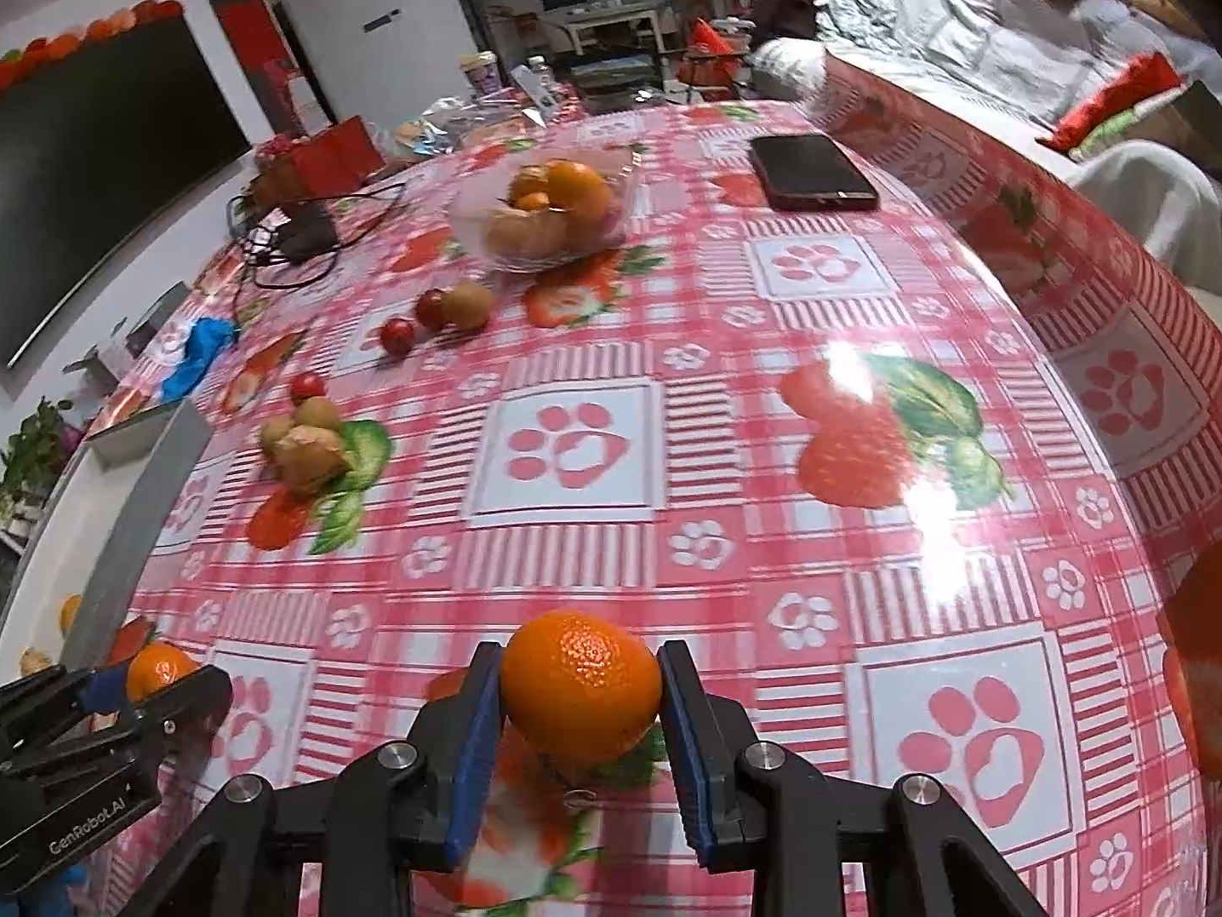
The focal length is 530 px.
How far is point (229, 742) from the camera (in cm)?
16.1
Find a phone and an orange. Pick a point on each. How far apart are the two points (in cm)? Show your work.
Phone: at (806, 171), depth ~ 29.2 cm
Orange: at (579, 682), depth ~ 9.7 cm
Gap in the image plane ~ 32.5 cm
Depth gap = 29.2 - 9.7 = 19.5 cm
Total distance = sqrt(gap in the image plane**2 + depth gap**2) = sqrt(32.5**2 + 19.5**2) = 37.9 cm
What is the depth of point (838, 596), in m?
0.14
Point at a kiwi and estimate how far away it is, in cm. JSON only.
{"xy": [314, 413], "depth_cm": 23.0}
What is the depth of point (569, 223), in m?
0.25
